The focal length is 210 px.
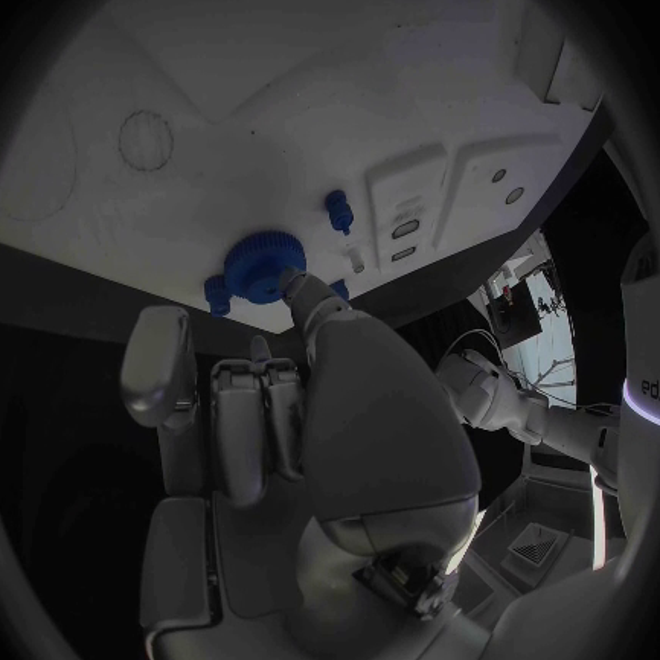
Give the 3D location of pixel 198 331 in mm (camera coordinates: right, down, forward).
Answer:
(-148, 0, 202)

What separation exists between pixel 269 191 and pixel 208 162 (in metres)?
0.034

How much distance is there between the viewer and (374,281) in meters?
0.246

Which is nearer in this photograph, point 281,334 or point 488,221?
point 488,221

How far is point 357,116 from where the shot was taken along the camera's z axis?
0.241 ft

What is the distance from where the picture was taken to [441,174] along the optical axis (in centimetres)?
10.8

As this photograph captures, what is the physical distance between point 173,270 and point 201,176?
6.5 cm

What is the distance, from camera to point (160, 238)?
0.085 m

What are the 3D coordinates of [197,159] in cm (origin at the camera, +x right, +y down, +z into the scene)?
(-5.4, -5.9, 6.4)

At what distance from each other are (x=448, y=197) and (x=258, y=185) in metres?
0.135

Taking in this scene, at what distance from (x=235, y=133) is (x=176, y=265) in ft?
0.270

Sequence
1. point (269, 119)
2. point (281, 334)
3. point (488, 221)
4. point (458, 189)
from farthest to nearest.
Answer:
point (281, 334) → point (488, 221) → point (458, 189) → point (269, 119)

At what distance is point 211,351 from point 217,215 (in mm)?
222

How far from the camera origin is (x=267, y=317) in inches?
9.30

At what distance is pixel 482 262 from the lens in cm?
31.6

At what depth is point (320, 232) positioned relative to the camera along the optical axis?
139mm

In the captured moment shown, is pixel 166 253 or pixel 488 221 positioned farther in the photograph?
pixel 488 221

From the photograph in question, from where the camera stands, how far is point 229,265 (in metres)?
0.120

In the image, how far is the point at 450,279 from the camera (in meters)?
0.351

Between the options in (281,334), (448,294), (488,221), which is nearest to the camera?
(488,221)

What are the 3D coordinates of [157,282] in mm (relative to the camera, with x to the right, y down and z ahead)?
(-118, -28, 110)

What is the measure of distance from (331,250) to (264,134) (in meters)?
0.100

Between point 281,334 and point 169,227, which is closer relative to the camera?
point 169,227
